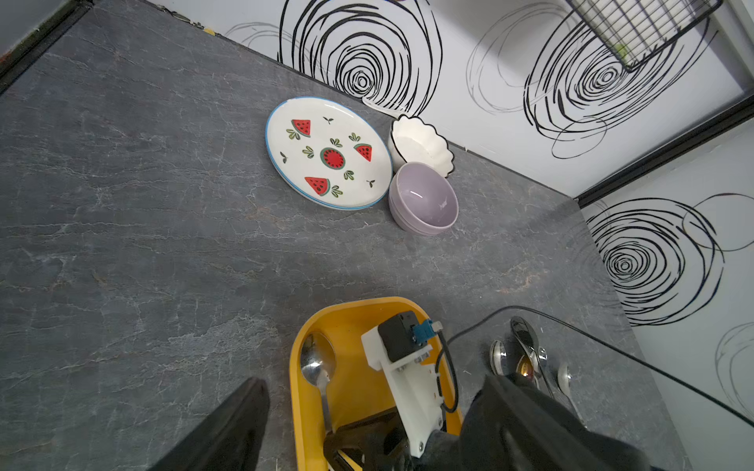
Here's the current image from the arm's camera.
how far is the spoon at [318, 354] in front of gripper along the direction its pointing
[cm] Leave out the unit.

14.2

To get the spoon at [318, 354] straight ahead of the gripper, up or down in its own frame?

down

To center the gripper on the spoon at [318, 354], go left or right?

left

